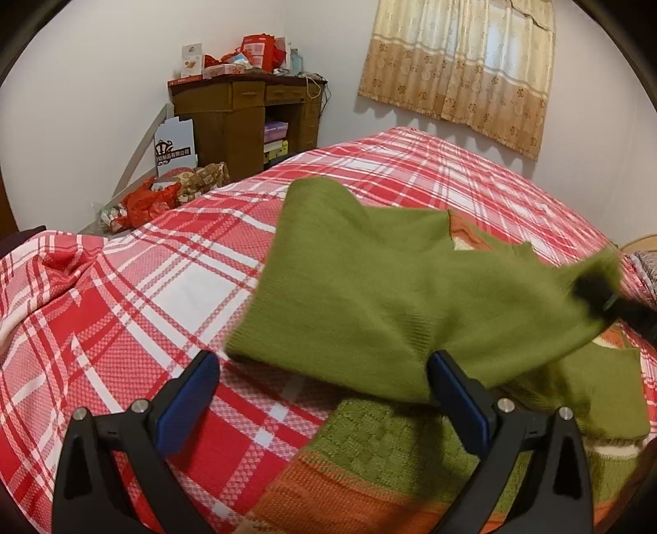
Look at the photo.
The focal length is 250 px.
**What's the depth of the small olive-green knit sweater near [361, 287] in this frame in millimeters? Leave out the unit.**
118

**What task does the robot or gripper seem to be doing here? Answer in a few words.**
Folding clothes

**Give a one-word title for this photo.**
Laundry

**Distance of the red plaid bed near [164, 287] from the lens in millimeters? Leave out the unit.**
137

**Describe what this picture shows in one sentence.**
Black grippers with blue pads are near a green and orange knit garment on a bed with a red and white plaid cover, with a wooden desk and a curtained window in the background.

